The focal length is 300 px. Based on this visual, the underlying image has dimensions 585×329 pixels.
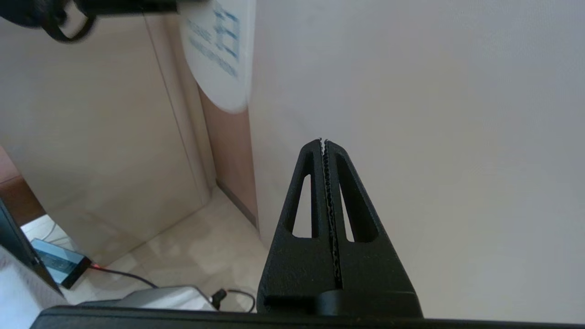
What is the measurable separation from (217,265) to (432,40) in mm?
940

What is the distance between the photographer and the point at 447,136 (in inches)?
13.26

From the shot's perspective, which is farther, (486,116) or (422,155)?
(422,155)

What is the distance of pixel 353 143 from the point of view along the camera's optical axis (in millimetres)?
456

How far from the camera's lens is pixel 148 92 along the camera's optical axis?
2.571ft

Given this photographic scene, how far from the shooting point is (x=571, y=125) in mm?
248

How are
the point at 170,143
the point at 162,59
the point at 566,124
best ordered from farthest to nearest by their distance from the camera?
the point at 170,143
the point at 162,59
the point at 566,124

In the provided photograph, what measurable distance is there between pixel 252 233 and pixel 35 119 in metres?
0.691

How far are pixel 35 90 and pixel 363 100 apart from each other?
0.673 m

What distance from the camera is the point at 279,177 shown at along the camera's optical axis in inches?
27.63

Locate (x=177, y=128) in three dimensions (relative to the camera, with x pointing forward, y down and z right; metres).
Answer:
(0.906, -0.115, -0.360)

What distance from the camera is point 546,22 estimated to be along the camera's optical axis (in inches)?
9.17

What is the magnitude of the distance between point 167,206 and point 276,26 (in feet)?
2.625

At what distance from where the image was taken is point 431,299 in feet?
1.660

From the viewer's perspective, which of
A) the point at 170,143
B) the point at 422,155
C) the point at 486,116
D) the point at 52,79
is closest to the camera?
the point at 486,116

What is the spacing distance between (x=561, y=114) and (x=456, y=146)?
9.7 cm

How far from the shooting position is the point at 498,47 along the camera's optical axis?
26.3 cm

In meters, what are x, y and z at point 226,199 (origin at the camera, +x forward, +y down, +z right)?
(1.164, 0.134, -0.269)

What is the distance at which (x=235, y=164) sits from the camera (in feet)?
3.241

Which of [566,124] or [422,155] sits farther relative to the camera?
[422,155]

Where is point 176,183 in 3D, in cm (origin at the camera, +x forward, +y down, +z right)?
(101.5, 5.9, -40.6)

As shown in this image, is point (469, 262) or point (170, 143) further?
point (170, 143)

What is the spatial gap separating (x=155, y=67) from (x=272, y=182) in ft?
1.405
